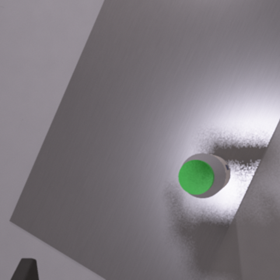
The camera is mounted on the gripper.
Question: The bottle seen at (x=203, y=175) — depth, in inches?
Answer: 12.3 in.

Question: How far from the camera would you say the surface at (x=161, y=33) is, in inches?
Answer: Looks like 18.9 in.

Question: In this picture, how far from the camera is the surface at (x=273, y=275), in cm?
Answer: 42.3 cm from the camera.

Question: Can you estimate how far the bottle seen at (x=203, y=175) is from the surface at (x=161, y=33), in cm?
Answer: Looks like 24.1 cm.

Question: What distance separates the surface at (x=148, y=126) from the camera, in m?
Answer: 0.477 m.

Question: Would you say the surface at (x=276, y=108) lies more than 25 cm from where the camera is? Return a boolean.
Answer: true

